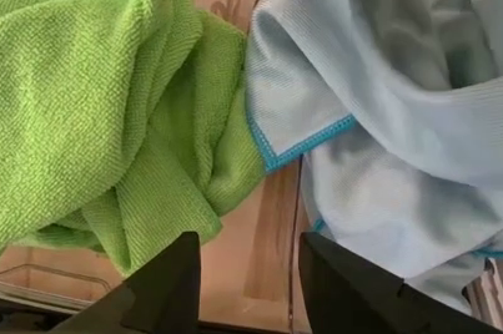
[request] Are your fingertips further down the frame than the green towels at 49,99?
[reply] Yes
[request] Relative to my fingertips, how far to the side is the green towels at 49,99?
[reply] Left: 8.1 centimetres
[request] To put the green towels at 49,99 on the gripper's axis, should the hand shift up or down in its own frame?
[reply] Up
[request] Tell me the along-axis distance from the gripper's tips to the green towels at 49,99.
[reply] 7.7 centimetres
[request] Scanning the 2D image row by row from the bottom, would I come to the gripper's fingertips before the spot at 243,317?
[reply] No
